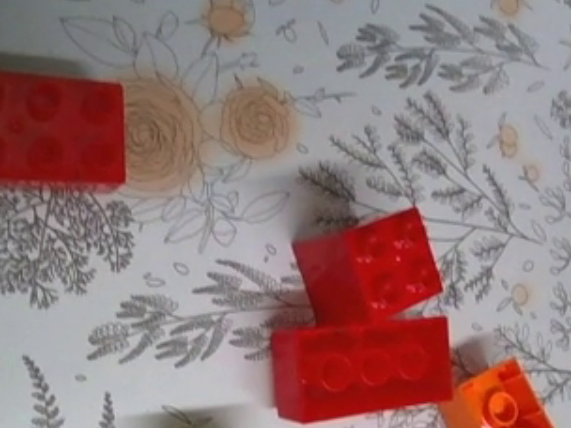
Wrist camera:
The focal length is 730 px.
<question>Calculate the distance from the spot at pixel (25, 231) to the loose legos near (363, 365). Report lengths in centimetres. Tell me briefly.</question>
<answer>Somewhere around 12.0 centimetres.</answer>
<question>am i right that the spot at pixel (491, 338) is further from camera than the loose legos near (363, 365)</question>
<answer>Yep</answer>
<question>How far is it from the spot at pixel (551, 391) over to the spot at pixel (491, 338), in centimetres? Tell me briefly.</question>
<answer>Looks like 4.2 centimetres.</answer>
<question>Quick one: the spot at pixel (138, 385) or the spot at pixel (451, 68), which is farther out from the camera? Answer in a sentence.</question>
<answer>It would be the spot at pixel (451, 68).</answer>
<question>Tell me the distance between the camera and the spot at pixel (325, 154). Report lengths in centimetres. Tell me briefly.</question>
<answer>About 28.2 centimetres.</answer>
